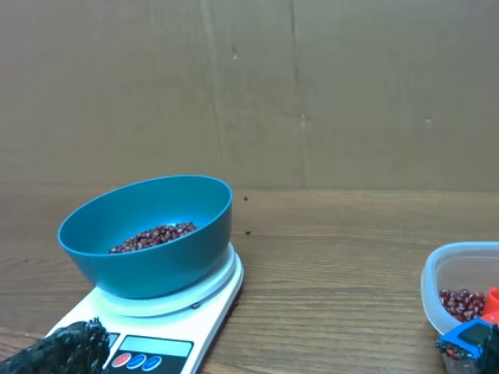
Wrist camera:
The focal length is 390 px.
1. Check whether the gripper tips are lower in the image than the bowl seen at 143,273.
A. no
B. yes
B
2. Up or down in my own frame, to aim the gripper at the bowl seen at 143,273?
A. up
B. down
B
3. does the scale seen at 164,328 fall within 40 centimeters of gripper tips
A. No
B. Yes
B
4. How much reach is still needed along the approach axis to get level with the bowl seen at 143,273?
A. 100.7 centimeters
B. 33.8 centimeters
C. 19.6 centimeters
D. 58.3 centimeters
C
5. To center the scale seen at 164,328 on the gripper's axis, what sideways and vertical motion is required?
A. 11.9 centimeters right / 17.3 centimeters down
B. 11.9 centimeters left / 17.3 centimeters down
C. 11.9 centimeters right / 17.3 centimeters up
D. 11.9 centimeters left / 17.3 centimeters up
B
